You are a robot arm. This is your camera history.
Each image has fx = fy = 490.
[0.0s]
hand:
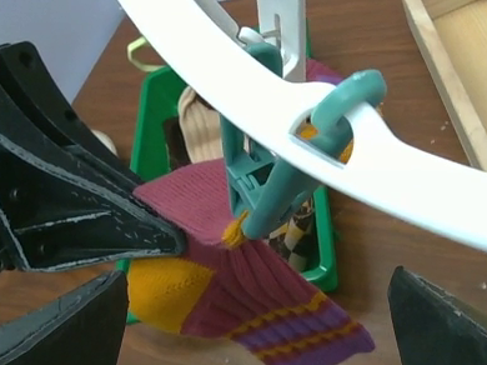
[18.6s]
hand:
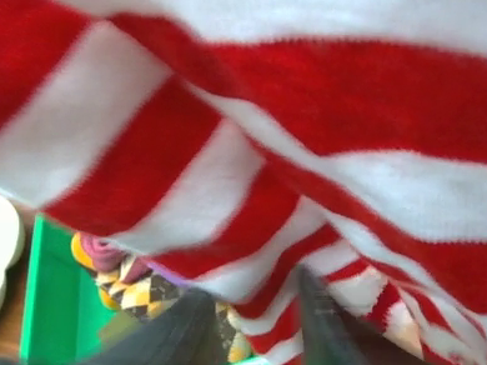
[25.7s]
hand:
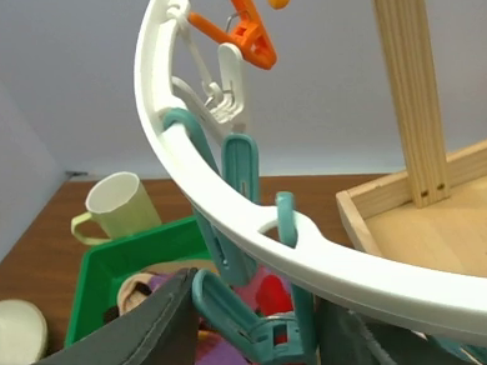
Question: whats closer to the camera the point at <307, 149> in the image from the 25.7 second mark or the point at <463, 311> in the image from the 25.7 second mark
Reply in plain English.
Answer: The point at <463, 311> in the image from the 25.7 second mark is closest.

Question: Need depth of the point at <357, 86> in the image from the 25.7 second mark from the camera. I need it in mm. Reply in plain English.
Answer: The point at <357, 86> in the image from the 25.7 second mark sits about 679 millimetres away.

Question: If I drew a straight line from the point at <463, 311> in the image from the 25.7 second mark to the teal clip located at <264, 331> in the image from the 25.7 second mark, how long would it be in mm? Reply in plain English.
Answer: Approximately 74 millimetres.

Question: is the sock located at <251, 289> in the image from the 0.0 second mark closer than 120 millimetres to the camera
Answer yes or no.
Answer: no

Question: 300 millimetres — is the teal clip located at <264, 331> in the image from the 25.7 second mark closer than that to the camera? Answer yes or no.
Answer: yes

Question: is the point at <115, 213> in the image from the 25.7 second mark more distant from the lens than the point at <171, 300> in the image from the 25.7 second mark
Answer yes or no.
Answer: yes

